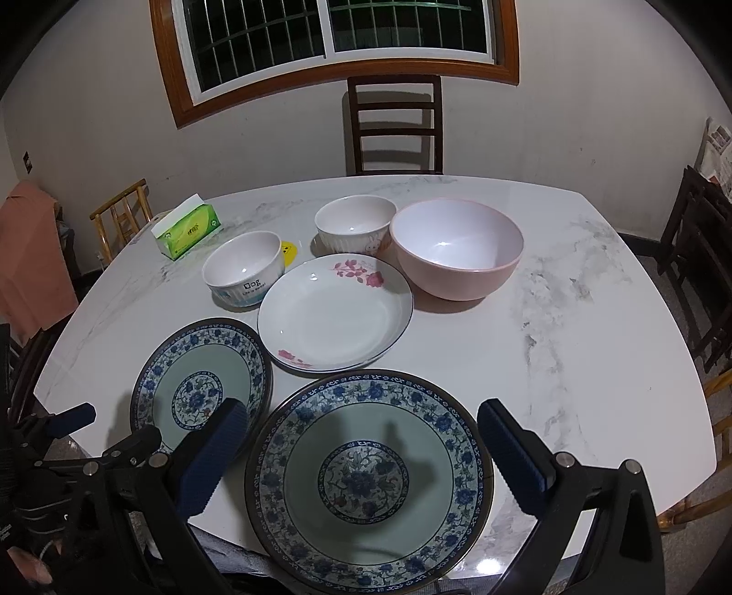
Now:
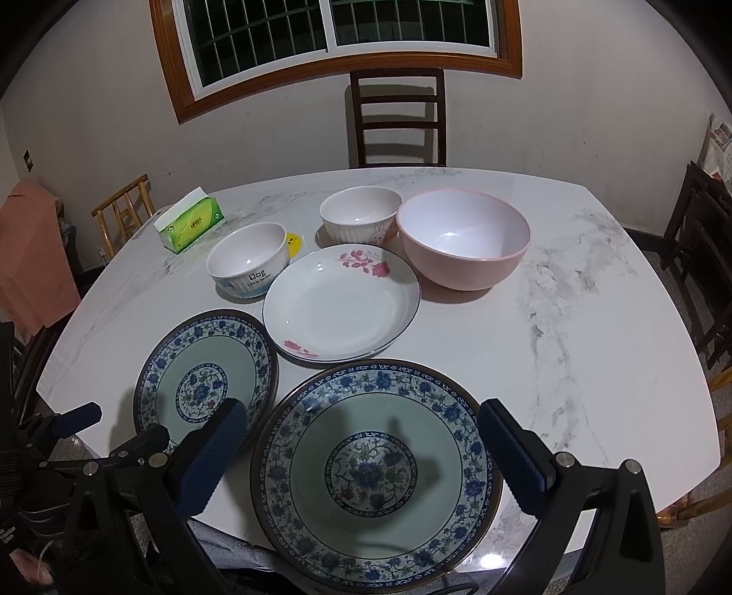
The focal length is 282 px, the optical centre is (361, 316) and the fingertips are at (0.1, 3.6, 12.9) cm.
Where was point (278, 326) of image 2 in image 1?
[272, 336]
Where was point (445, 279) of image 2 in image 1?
[438, 290]
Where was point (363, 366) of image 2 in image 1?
[356, 376]
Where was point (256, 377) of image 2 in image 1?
[251, 385]
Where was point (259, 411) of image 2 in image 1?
[253, 419]
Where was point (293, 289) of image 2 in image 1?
[288, 299]
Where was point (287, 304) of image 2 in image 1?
[282, 314]
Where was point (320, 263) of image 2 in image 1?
[314, 273]
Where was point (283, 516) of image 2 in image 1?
[277, 522]
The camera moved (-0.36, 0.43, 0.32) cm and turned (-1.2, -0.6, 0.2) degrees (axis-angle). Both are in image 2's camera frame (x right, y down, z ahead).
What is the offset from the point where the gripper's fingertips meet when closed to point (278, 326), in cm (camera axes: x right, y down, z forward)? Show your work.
Match in image 1: (272, 336)
Lens distortion: small
With the camera's turn undone = (272, 336) rotated by (1.2, 0.6, -0.2) degrees = (275, 330)
Shift in y = 330 - 326 = 4 px, too small to triangulate
Depth by eye: about 29.1 cm
Right of the camera: about -8.8 cm
Down from the camera: about 1.0 cm
From the fingertips = (right, down, depth) - fingertips = (-8.8, 1.0, 29.1) - (0.1, 3.6, 12.9) = (-8.9, -2.6, 16.2) cm
Between the fingers? no
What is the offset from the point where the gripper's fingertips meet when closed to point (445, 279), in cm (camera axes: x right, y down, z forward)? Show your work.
Match in image 1: (438, 290)
Lens distortion: small
With the camera's turn undone = (438, 290) rotated by (1.2, 0.6, -0.2) degrees = (441, 284)
Shift in y = 284 - 279 = 5 px, too small to triangulate
Depth by eye: about 27.0 cm
Right of the camera: about 8.4 cm
Down from the camera: about -3.7 cm
From the fingertips = (right, down, depth) - fingertips = (8.4, -3.7, 27.0) - (0.1, 3.6, 12.9) = (8.3, -7.3, 14.1) cm
Between the fingers? no
